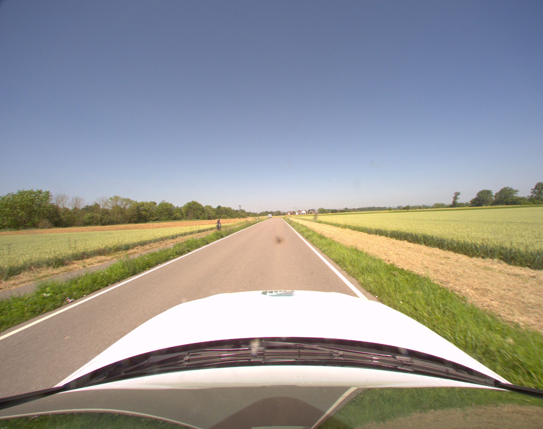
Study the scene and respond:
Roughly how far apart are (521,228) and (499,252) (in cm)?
1057

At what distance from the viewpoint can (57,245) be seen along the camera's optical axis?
1345 cm

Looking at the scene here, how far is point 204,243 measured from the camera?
1165 centimetres

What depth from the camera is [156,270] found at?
631 centimetres

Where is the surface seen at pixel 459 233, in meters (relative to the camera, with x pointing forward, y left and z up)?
(11.36, -10.28, -1.10)

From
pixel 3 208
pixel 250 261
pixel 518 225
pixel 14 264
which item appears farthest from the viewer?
pixel 3 208

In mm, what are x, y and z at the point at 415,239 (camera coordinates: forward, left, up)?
(12055, -8297, -1533)

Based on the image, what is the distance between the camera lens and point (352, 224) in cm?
2205

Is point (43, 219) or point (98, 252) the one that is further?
point (43, 219)

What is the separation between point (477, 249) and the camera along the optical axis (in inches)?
328

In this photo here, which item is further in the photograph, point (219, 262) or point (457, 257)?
point (457, 257)

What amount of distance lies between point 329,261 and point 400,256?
13.1ft

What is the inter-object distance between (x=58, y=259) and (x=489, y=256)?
57.9 ft

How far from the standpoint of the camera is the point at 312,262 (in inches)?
255

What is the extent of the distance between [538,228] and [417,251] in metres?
11.3

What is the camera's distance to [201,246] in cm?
1099

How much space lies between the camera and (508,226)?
14.8 metres

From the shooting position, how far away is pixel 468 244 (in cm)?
870

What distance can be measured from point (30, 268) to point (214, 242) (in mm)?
7298

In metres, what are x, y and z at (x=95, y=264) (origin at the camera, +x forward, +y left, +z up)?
(8.83, 7.80, -2.21)

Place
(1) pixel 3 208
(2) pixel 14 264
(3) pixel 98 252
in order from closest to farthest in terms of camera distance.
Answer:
(2) pixel 14 264 < (3) pixel 98 252 < (1) pixel 3 208

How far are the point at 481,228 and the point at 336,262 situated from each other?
14.3 meters

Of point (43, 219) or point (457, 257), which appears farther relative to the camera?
point (43, 219)
